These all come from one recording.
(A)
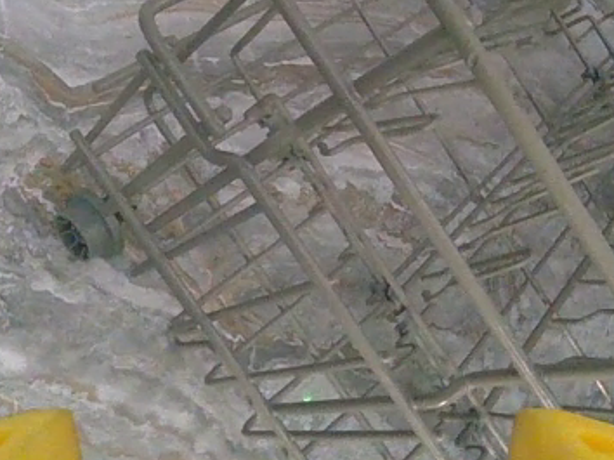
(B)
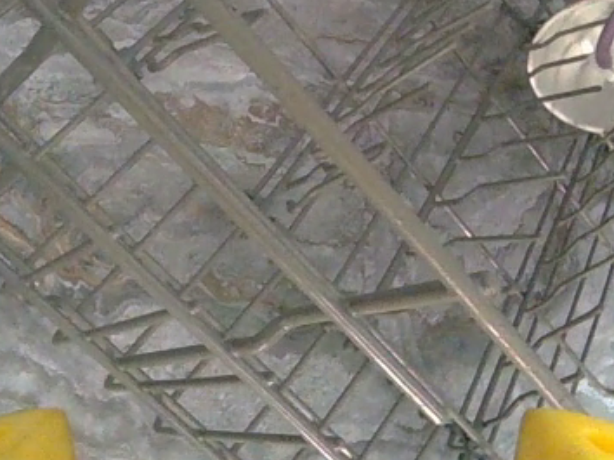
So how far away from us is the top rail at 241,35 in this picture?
11.2 cm.
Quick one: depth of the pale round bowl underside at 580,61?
42.8 cm.
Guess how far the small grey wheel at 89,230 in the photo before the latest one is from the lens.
29.8 cm.
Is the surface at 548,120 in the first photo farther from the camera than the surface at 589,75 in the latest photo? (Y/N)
Y.
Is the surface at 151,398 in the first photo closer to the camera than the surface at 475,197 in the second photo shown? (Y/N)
Y.
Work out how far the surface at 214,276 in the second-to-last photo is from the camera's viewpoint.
36.6 cm.
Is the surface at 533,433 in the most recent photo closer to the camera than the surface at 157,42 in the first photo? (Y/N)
Y.
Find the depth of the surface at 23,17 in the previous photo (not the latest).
34.2 cm.
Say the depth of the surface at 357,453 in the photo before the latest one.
38.7 cm.
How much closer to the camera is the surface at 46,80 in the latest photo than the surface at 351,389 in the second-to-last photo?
5.7 cm.
